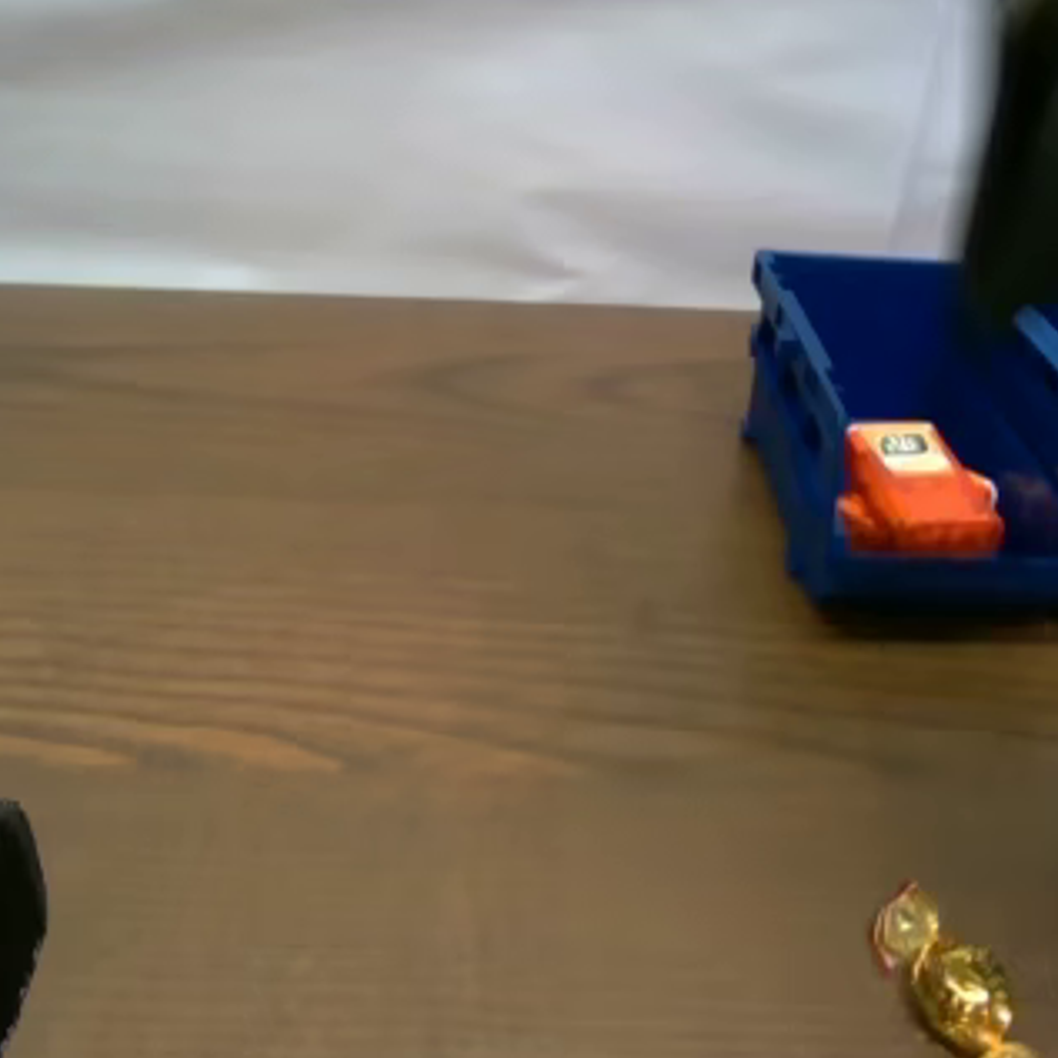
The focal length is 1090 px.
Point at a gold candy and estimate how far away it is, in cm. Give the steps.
Location: (959, 979)
Edges: (923, 1016), (1006, 975)
Size in the image = √((1006 − 923)² + (1016 − 975)²) = 93 px
Physical size ≈ 2.3 cm
Depth = focal length × physical size / size in the image = 1090 × 2.3 / 93 = 27.0 cm
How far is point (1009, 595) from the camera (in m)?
0.38
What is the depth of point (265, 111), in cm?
54.9
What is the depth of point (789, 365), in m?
0.41
